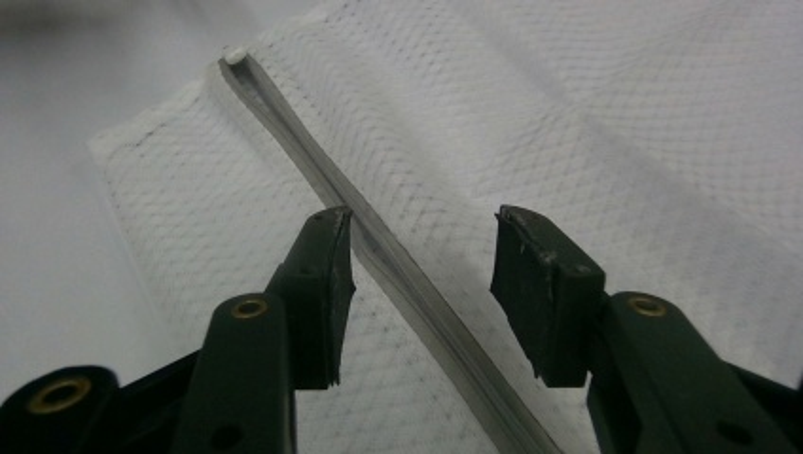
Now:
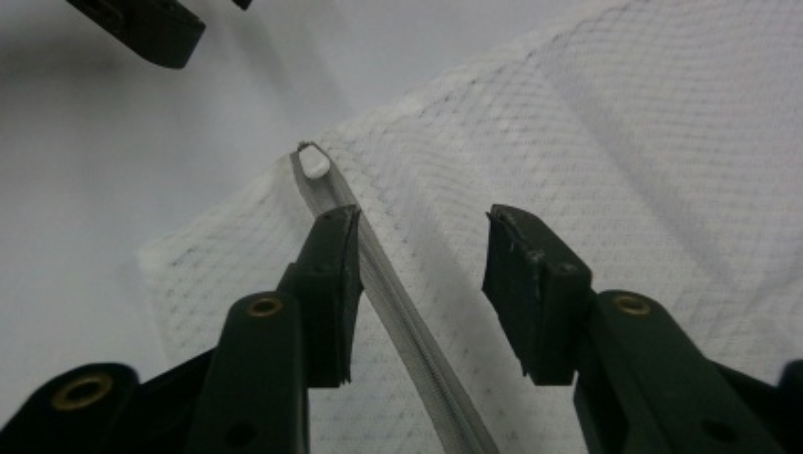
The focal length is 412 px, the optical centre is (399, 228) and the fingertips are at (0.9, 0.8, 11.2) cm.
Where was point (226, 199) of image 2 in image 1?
[163, 97]
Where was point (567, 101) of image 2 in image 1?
out of view
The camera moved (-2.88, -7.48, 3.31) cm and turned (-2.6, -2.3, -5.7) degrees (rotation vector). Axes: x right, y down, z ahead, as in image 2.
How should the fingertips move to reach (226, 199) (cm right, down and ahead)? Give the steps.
Match in image 1: (163, 97)
Lens distortion: small
Without the rotation = (163, 97) rotated by (2.6, 2.3, 5.7) degrees = (196, 57)
Disparity in y = 57 - 199 = -142 px
Pixels from centre = 57 - 228 = -171 px
Depth = (focal length * move down - pixels from centre * move ahead) / disparity = (412 * (-7.48) - (-171) * 3.31) / (-142) = (-3081.76 - (-566.01)) / (-142) = -2515.75 / (-142) = 17.7 cm
Right of the camera = (x - centre x) * depth / focal length = (226 - 399) * 17.7 / 412 = -7.4 cm
Down from the camera = (y - centre y) * depth / focal length = (199 - 228) * 17.7 / 412 = -1.2 cm
Offset = (right, down, depth) - fingertips = (-7.4, -1.2, 17.7) - (0.9, 0.8, 11.2) = (-8.3, -2.0, 6.5) cm
Between the fingers? no
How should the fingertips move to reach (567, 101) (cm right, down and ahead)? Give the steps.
Match in image 1: out of view, so can't triangulate
Depth by eye: about 17.2 cm
Right of the camera = (x - centre x) * depth / focal length = (567 - 399) * 17.2 / 412 = 7.0 cm
Down from the camera = (y - centre y) * depth / focal length = (101 - 228) * 17.2 / 412 = -5.3 cm
Offset = (right, down, depth) - fingertips = (7.0, -5.3, 17.2) - (0.9, 0.8, 11.2) = (6.1, -6.1, 6.0) cm
Between the fingers? no
